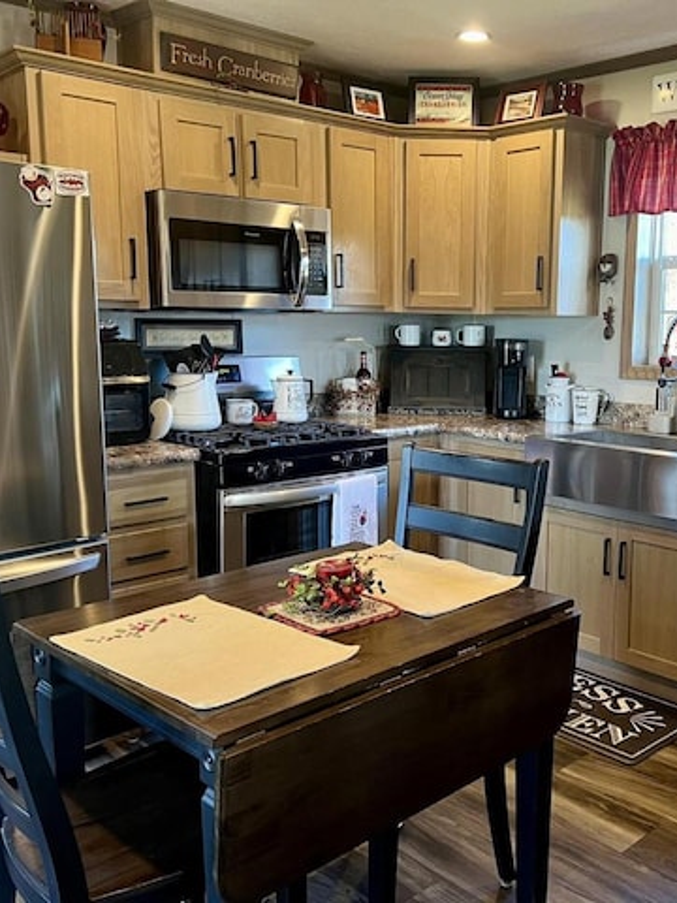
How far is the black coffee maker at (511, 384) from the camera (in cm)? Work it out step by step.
Endpoints: (511, 338), (510, 419)
Physical span ≈ 39.5 cm
Span in pixels = √((511 − 510)² + (419 − 338)²) = 81 px
Focal length ≈ 880 px
Depth = focal length × physical span ÷ span in pixels = 880 × 39.5 ÷ 81 = 429.1 cm
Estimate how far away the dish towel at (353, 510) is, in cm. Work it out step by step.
Endpoints: (355, 476), (355, 543)
Physical span ≈ 27.8 cm
Span in pixels = 543 − 476 = 67 px
Depth = focal length × physical span ÷ span in pixels = 880 × 27.8 ÷ 67 = 365.1 cm
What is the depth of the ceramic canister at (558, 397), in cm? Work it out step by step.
Endpoints: (558, 375), (558, 424)
Physical span ≈ 22.8 cm
Span in pixels = 424 − 375 = 49 px
Depth = focal length × physical span ÷ span in pixels = 880 × 22.8 ÷ 49 = 409.5 cm
